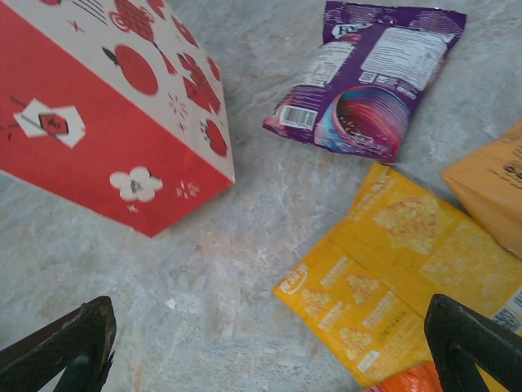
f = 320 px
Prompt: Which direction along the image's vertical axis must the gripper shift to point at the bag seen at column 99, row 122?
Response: Up

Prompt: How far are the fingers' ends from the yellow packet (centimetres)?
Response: 13.9 cm

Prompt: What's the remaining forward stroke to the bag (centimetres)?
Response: 13.7 cm

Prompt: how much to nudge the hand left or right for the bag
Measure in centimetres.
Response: 11.2 cm left

